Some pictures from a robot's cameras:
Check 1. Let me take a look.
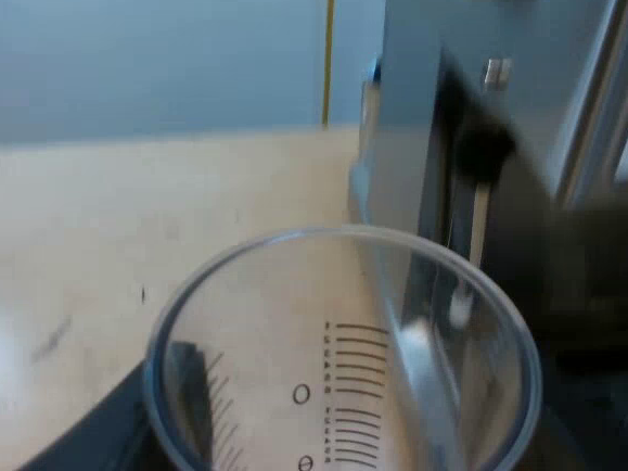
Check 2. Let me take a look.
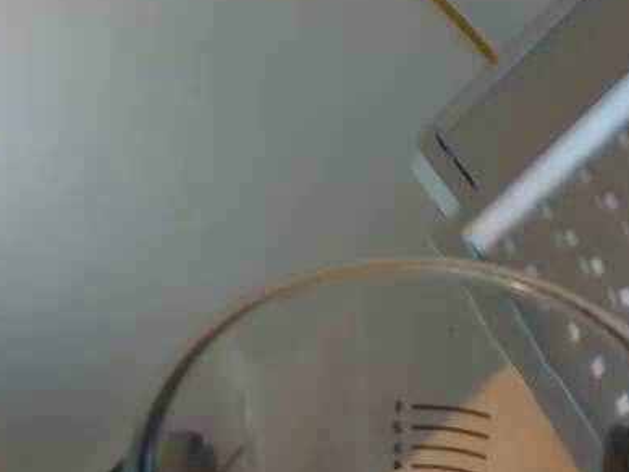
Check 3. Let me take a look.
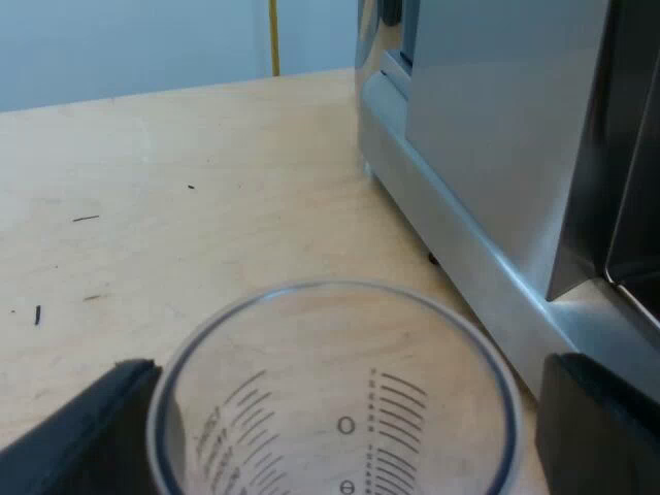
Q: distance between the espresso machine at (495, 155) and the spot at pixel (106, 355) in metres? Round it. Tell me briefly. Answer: About 0.16 meters apart.
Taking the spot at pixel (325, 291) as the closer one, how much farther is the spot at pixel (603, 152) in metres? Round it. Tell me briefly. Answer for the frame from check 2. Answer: 0.22 meters more distance.
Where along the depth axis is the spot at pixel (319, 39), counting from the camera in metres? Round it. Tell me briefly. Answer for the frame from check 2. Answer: Estimated at 1.03 meters.
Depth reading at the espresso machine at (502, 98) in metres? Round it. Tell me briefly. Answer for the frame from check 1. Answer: Roughly 0.24 meters.
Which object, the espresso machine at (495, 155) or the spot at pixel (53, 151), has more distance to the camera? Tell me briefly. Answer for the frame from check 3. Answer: It's the spot at pixel (53, 151).
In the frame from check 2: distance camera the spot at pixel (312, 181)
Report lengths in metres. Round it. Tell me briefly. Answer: Estimated at 1.12 meters.
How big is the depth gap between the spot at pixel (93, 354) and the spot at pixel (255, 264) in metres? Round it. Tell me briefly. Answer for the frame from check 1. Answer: 0.33 meters.
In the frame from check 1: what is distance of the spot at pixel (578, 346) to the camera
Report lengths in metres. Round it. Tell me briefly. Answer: I'd estimate 0.38 meters.
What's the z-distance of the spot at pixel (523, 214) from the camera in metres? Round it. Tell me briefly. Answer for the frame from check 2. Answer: Around 0.35 meters.
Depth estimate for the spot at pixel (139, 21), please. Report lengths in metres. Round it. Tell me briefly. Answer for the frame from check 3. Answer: Maybe 0.82 meters.
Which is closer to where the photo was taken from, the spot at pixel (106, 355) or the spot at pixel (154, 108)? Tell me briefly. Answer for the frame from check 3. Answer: Pretty sure it's the spot at pixel (106, 355).
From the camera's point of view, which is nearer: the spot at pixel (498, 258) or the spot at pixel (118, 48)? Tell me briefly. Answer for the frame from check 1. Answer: The spot at pixel (498, 258).
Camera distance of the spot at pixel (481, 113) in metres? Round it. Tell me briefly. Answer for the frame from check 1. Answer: Approximately 0.29 meters.
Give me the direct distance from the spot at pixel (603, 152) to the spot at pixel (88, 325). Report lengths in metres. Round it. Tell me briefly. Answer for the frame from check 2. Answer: About 0.88 meters, straight-line.
